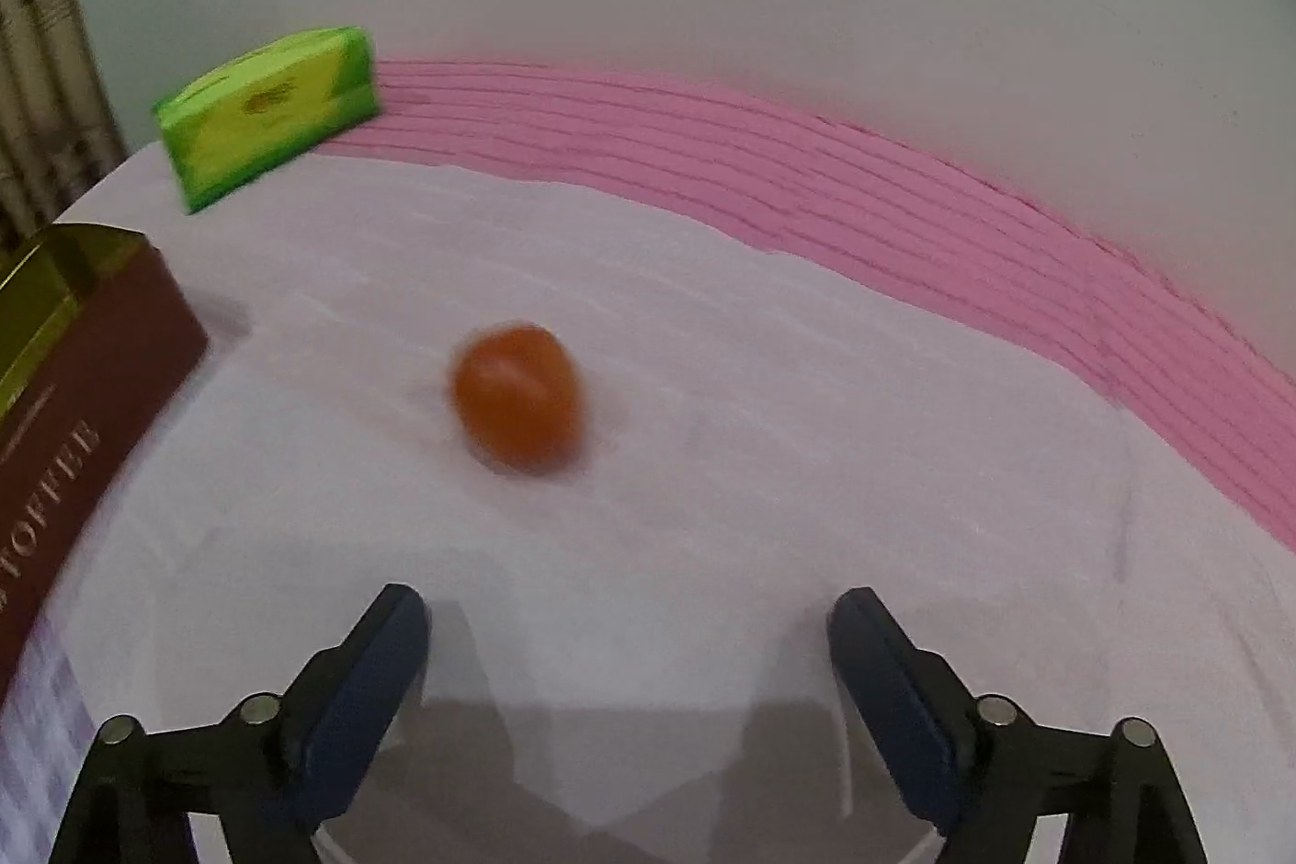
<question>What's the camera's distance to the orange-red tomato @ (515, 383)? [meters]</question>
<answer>It's 0.124 meters away.</answer>
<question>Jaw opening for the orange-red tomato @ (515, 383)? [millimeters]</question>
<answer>Approximately 29 millimeters.</answer>
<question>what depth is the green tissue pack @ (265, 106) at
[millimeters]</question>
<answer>That's 225 millimeters.</answer>
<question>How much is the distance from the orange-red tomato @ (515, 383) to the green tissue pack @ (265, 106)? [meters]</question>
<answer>Around 0.266 meters, point to point.</answer>
